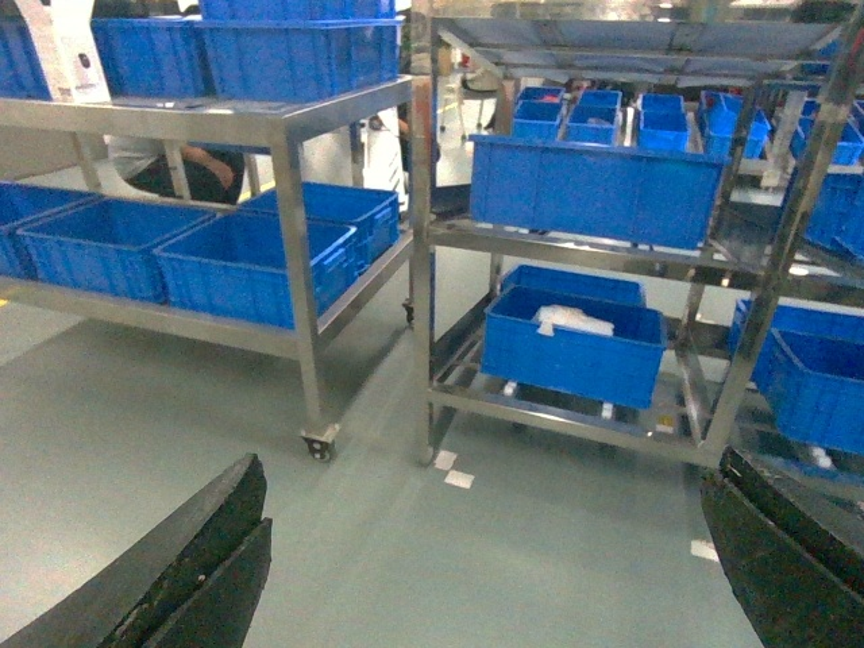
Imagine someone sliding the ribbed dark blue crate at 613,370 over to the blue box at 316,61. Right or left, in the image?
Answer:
Left
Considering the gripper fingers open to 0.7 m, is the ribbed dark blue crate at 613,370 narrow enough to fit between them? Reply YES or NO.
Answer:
YES
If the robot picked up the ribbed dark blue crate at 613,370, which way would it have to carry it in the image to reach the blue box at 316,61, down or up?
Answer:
Up
